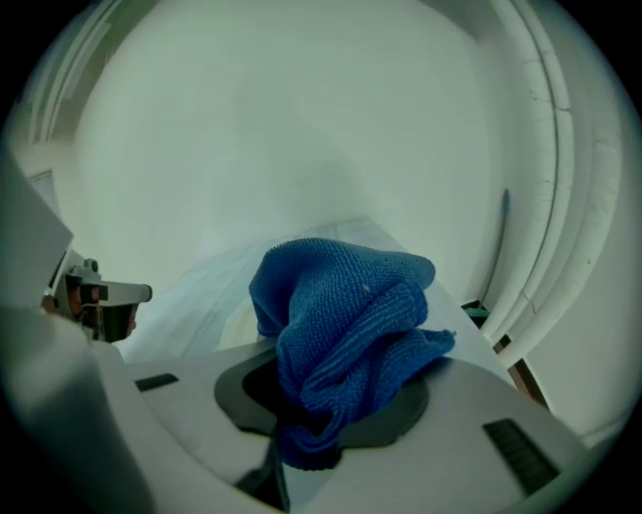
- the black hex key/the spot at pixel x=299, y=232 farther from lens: not in the image
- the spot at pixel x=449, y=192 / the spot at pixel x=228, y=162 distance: 86.0cm
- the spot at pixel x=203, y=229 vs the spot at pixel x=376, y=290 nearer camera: the spot at pixel x=376, y=290
